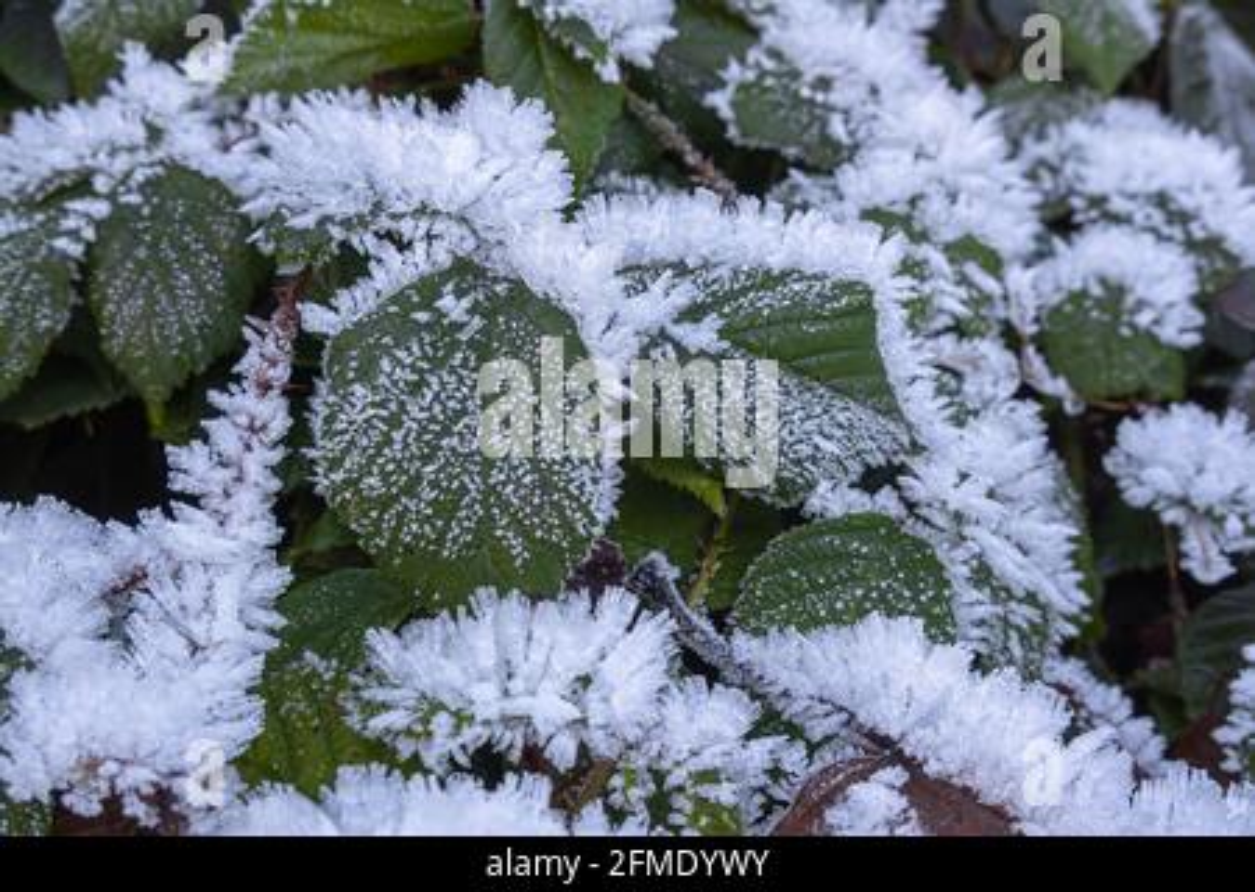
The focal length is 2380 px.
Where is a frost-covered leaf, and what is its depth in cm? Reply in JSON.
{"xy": [394, 809], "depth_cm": 36.4}
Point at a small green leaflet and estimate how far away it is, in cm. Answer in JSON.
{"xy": [439, 450], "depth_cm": 39.8}
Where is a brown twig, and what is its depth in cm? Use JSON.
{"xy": [681, 146], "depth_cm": 48.4}
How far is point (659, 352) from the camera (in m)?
0.420
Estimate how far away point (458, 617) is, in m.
0.390
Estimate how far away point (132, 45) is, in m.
0.478
